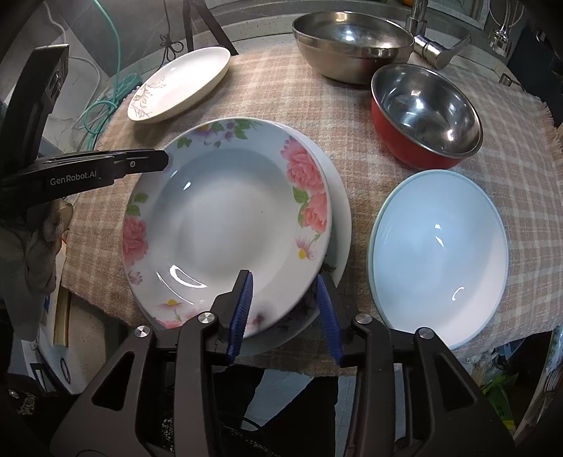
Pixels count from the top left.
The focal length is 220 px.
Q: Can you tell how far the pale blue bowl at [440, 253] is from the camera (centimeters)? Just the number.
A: 13.3
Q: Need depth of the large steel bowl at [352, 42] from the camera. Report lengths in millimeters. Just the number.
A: 142
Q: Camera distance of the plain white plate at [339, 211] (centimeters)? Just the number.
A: 14.4
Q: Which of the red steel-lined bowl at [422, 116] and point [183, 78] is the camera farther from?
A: point [183, 78]
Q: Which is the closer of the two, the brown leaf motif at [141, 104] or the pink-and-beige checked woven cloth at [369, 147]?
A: pink-and-beige checked woven cloth
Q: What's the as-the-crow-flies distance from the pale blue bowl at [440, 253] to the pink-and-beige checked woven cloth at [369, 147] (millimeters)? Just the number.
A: 115
